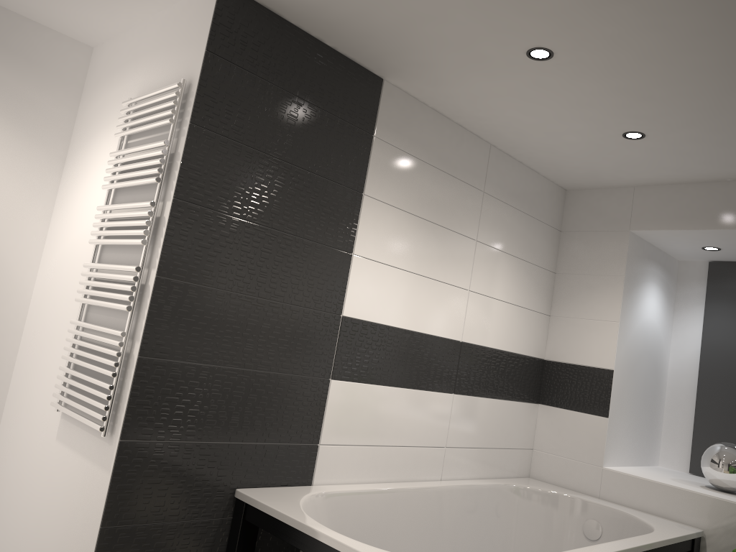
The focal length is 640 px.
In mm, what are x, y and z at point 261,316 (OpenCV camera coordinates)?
(-421, 243, 2512)

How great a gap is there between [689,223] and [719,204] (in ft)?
0.59

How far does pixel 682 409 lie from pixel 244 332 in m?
3.18

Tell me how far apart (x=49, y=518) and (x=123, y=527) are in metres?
0.43

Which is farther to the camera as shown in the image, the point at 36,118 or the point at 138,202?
the point at 36,118

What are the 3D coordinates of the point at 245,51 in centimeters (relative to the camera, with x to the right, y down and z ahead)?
(-47, -78, 244)

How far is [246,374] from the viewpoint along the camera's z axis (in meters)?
2.47

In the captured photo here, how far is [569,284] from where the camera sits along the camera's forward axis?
404cm

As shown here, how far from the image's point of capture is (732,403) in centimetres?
399

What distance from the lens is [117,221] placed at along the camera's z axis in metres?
2.53

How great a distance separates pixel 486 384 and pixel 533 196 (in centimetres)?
119

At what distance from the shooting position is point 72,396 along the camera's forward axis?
246 centimetres

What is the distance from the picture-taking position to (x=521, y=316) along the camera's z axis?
12.6 ft

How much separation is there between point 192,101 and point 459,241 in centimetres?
165

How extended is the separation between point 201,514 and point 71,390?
665 mm

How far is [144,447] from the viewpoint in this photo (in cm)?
218

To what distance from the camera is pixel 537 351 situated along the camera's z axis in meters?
3.99

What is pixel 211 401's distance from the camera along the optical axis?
2.36 metres

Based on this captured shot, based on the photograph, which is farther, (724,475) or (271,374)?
(724,475)

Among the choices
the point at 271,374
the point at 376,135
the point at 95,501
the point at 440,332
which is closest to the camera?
the point at 95,501

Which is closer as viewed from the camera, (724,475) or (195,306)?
(195,306)

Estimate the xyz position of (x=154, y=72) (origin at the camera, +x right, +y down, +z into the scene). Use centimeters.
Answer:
(-87, -75, 261)

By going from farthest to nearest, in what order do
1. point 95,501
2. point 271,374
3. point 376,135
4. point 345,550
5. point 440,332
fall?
point 440,332 > point 376,135 > point 271,374 > point 95,501 > point 345,550
